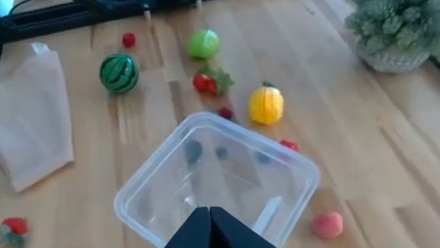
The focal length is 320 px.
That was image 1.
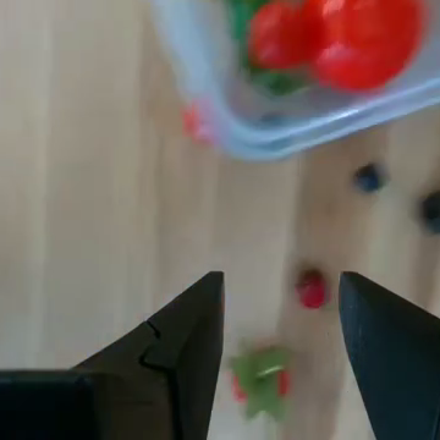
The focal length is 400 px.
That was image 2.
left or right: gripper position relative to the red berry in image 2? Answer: left
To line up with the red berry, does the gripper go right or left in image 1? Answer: left
